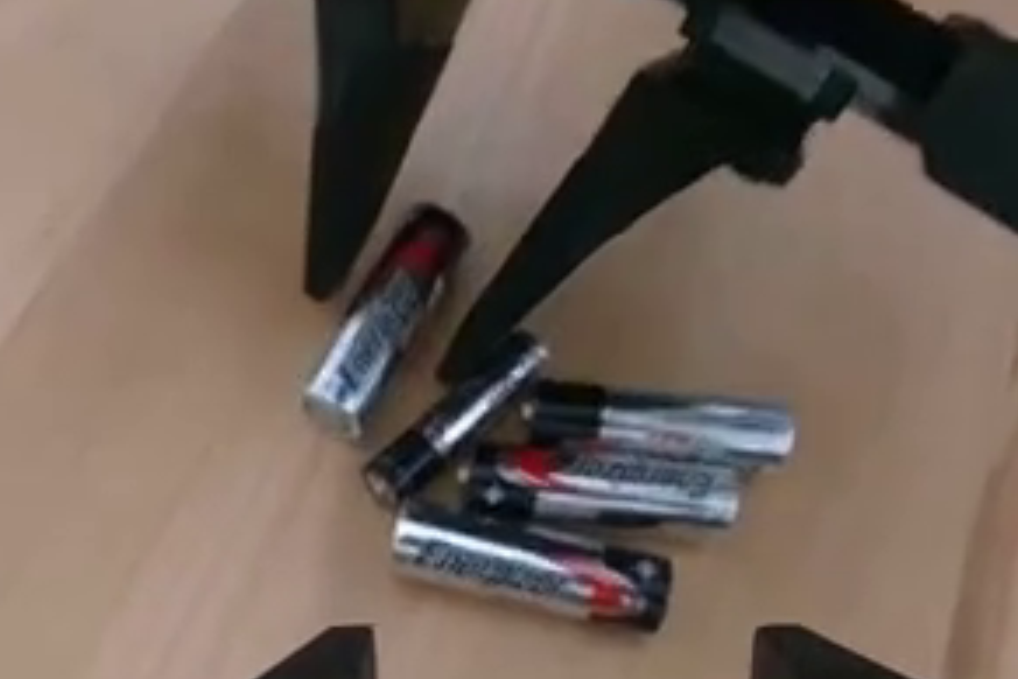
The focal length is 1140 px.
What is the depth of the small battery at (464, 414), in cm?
22.8
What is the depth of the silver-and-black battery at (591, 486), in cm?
21.1
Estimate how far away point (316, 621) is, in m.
0.20
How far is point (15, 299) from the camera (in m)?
0.22
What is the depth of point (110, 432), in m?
0.21
